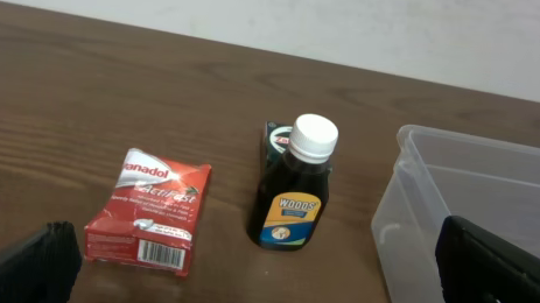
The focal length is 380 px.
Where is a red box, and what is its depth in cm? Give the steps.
Location: (151, 209)
Endpoints: (134, 264), (157, 157)
Size in pixels = √((157 − 134)² + (264 − 157)²) = 109 px
Real size ≈ 7.9 cm
Distance from the camera = focal length × real size ÷ size in pixels = 380 × 7.9 ÷ 109 = 27.5 cm
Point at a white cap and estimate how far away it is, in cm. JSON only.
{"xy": [314, 138], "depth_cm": 24.4}
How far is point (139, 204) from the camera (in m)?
0.26
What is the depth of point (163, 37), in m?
0.58
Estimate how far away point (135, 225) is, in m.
0.25
